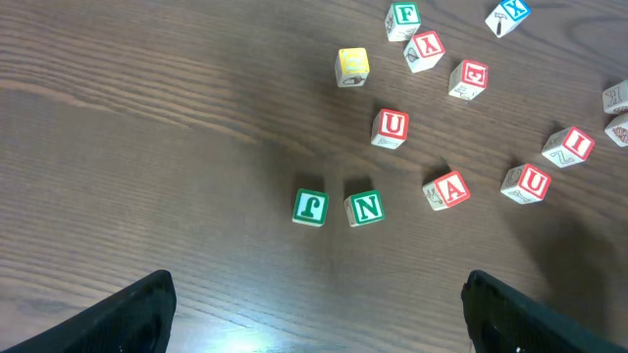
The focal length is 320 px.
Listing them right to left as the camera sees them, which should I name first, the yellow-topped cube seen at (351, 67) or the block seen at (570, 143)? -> the block
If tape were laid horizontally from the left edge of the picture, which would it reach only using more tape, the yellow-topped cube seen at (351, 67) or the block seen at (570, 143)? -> the block
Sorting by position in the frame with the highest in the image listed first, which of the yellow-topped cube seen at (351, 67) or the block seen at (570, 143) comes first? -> the yellow-topped cube
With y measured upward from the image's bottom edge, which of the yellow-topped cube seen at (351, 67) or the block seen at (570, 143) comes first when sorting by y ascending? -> the block
